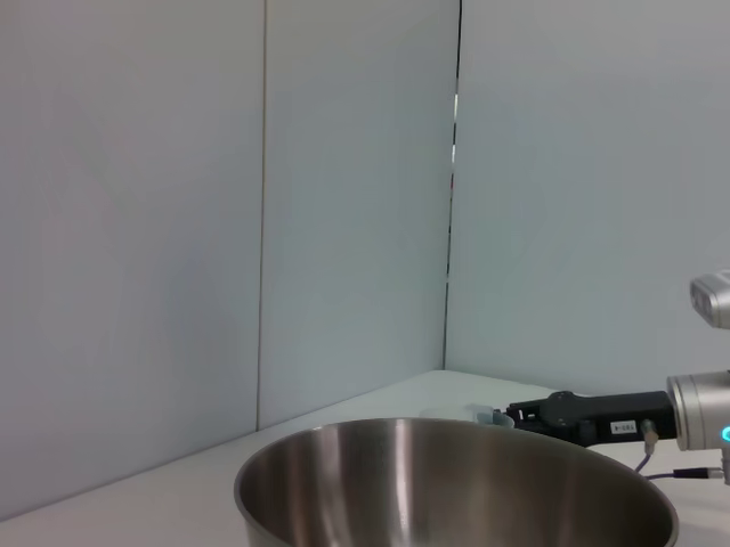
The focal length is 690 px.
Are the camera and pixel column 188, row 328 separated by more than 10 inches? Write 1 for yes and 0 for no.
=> 1
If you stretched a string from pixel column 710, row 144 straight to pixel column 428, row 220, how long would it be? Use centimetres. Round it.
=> Best guess: 35 centimetres.
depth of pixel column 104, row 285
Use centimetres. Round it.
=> The camera is 55 centimetres from pixel column 104, row 285.
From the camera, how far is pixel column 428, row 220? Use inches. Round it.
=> 38 inches, roughly.
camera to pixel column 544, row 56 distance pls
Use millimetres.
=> I'd say 924 millimetres.
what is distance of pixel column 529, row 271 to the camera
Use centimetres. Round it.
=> About 95 centimetres from the camera.
